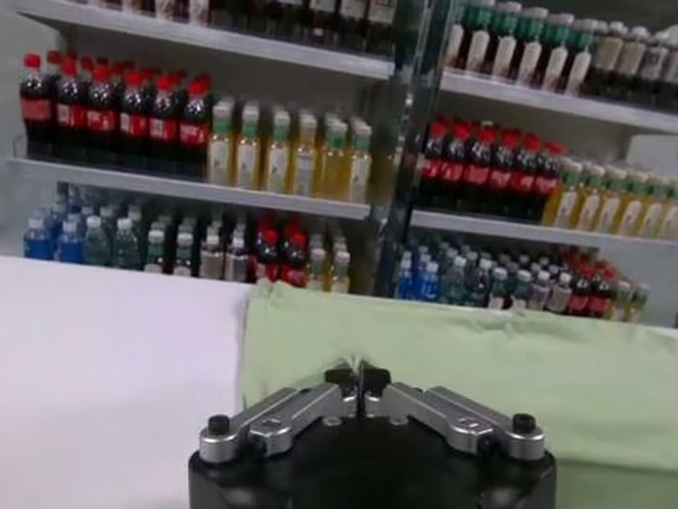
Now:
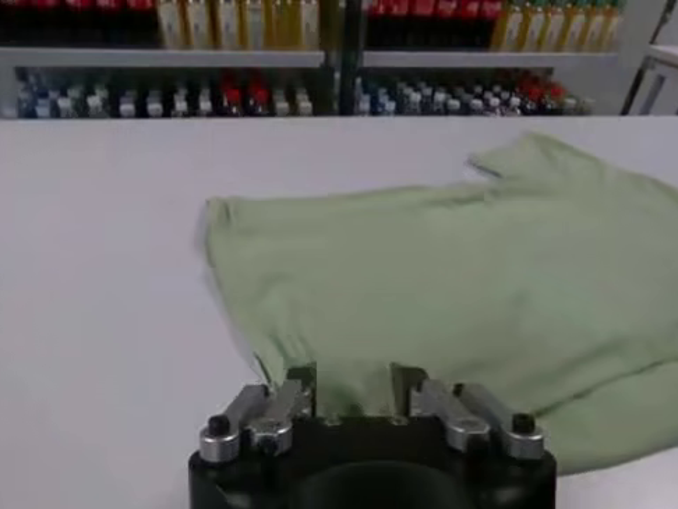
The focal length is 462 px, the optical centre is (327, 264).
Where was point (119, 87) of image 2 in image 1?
[153, 211]
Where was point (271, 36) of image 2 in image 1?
[318, 184]
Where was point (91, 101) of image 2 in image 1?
[121, 223]
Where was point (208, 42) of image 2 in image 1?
[253, 182]
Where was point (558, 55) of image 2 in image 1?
[612, 237]
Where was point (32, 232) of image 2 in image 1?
out of view
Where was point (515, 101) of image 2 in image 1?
[565, 277]
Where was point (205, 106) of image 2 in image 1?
[238, 243]
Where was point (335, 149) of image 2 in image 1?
[394, 348]
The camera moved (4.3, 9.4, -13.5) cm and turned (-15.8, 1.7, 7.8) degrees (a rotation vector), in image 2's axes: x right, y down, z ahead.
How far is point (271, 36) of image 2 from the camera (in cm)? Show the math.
In image 1: (318, 184)
Lens distortion: small
With the camera's turn undone = (318, 184) rotated by (15.8, -1.7, -7.8) degrees = (282, 46)
Disparity in x = 282 − 271 = 11 px
Pixels from centre = 282 − 327 = -45 px
Depth = (focal length × move right − pixels from centre × move ahead) / disparity = (462 × 4.3 − (-45) × (-13.5)) / 11 = (1986.6 − 607.5) / 11 = 1379.1 / 11 = 125.4 cm
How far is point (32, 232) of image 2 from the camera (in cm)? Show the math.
In image 1: out of view, so can't triangulate
Estimated depth ≈ 40.6 cm
